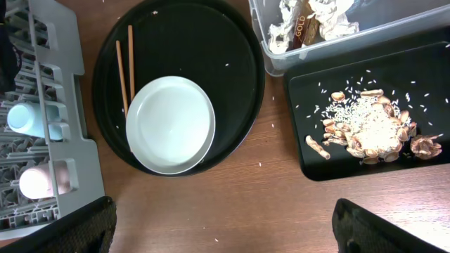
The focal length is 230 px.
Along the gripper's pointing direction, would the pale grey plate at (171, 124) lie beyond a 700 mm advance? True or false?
False.

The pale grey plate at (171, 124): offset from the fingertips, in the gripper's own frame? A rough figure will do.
Left: 105 mm, down: 114 mm, forward: 339 mm.

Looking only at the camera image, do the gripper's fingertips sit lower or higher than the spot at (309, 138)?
Lower.

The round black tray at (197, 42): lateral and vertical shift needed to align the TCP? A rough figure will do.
Left: 54 mm, up: 34 mm.

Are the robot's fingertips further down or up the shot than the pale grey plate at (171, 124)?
Down.

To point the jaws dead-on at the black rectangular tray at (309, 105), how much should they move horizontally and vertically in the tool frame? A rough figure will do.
Right: 147 mm, down: 61 mm.

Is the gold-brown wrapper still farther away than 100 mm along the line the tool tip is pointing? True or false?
True.

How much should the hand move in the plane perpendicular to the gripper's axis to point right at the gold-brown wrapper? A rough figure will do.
Right: 130 mm, up: 66 mm.

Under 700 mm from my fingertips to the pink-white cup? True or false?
True.

